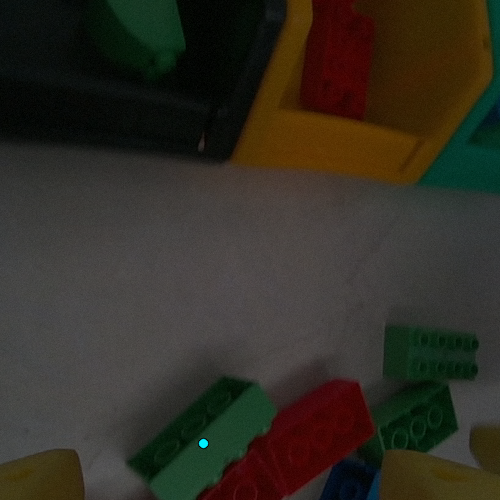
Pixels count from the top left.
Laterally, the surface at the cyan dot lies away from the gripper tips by 1.1 centimetres left.
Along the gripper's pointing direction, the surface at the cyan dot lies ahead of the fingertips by 8.5 centimetres.
